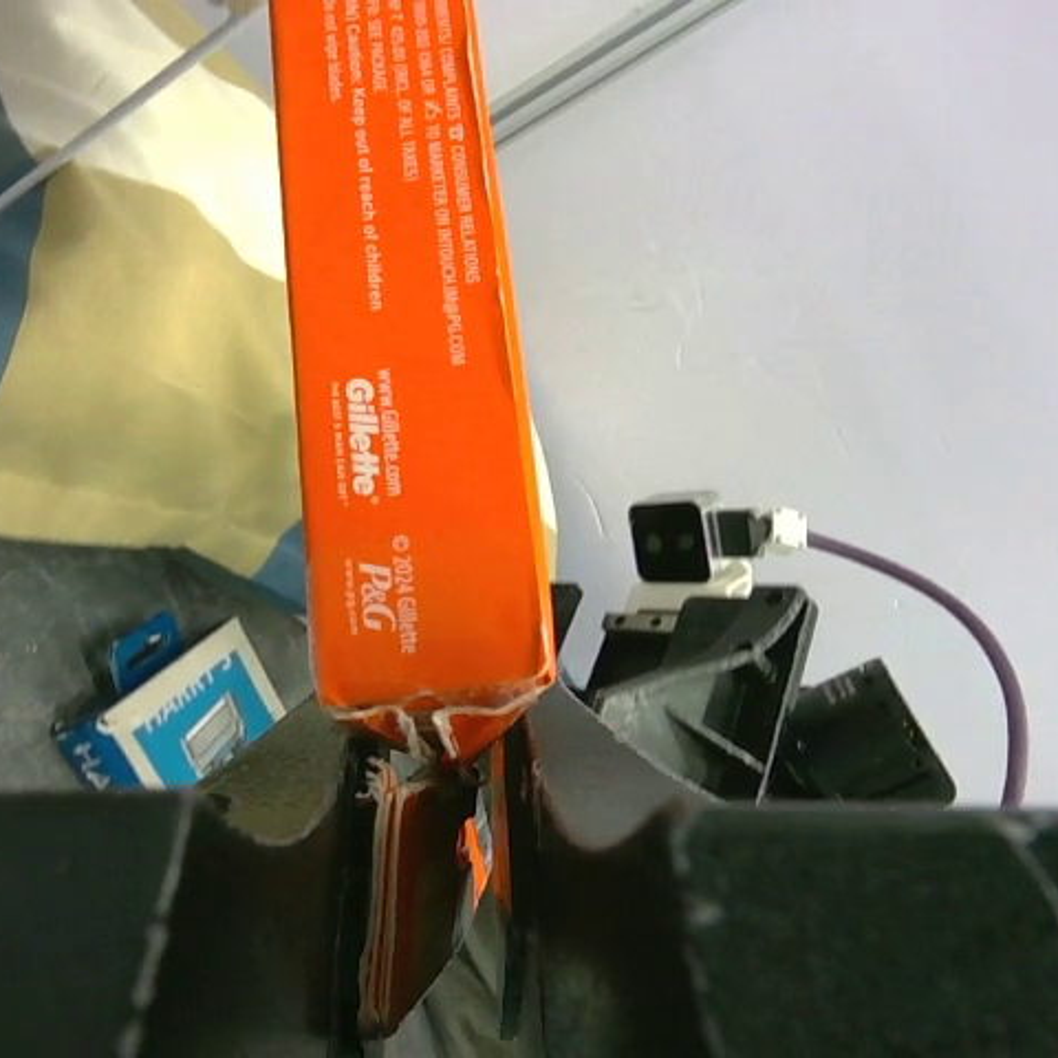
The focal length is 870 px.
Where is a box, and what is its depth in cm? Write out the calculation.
Position in the image: (426, 538)
Endpoints: (297, 386), (521, 368)
Size in the image = sqrt((521 - 297)^2 + (386 - 368)^2) = 225 px
Actual size ≈ 2.3 cm
Depth = focal length * actual size / size in the image = 870 * 2.3 / 225 = 8.9 cm
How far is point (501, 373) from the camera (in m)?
0.088
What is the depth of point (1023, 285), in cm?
66.2
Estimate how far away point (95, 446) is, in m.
0.296
